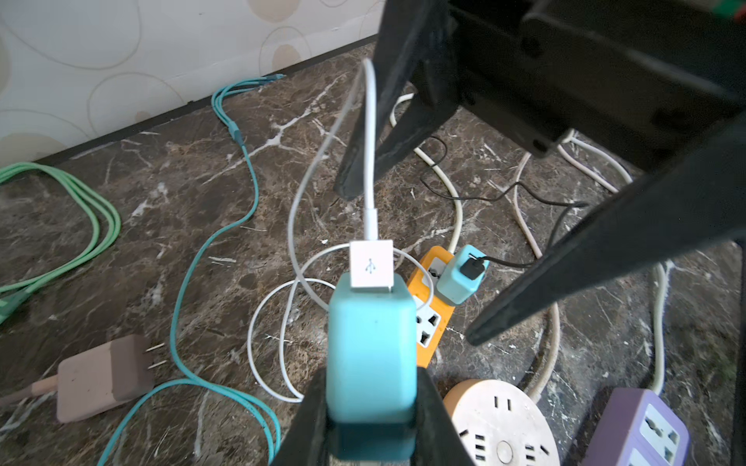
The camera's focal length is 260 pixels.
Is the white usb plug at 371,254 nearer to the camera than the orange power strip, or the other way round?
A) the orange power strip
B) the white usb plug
B) the white usb plug
